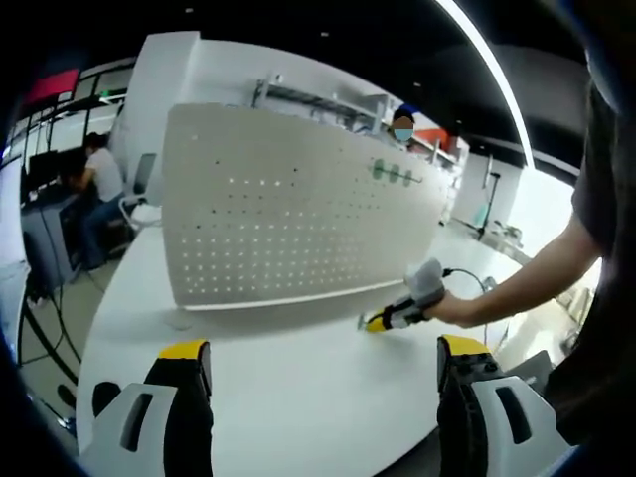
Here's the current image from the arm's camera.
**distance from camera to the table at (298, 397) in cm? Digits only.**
24.8

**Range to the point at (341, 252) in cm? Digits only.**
46.4

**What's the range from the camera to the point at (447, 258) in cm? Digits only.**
95.2

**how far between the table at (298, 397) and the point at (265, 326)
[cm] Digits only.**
15.9

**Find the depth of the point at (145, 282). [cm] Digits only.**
36.7

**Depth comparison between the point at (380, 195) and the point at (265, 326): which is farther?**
point at (380, 195)

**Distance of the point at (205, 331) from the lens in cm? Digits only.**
31.8

